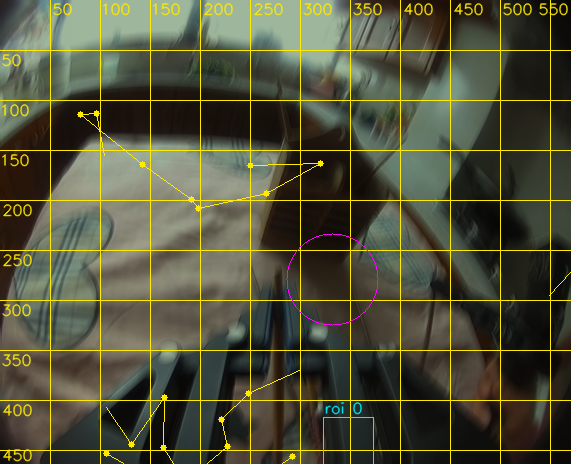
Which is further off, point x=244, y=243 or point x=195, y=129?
Point x=195, y=129.
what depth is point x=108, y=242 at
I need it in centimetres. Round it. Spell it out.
Twenty-three centimetres.
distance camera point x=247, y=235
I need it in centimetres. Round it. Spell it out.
Thirty-two centimetres.
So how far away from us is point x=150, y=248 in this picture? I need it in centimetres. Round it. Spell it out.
Twenty-five centimetres.
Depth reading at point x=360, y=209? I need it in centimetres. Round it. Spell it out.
Twenty-eight centimetres.
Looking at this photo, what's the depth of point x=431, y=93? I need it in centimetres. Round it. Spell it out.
Sixty-five centimetres.
